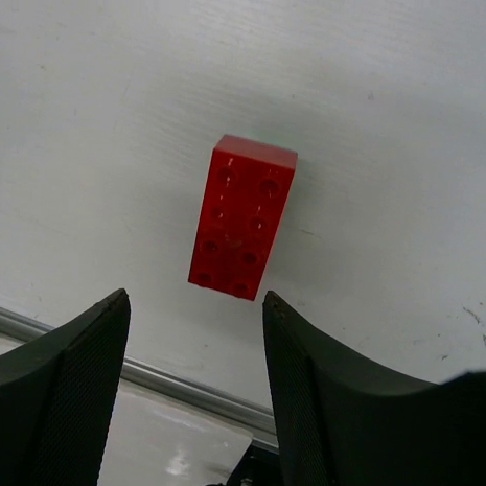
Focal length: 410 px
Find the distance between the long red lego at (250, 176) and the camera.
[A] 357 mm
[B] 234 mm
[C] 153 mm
C
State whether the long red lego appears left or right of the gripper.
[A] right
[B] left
A
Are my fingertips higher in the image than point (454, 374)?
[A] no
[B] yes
B
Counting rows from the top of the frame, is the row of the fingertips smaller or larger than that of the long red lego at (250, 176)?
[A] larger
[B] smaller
A
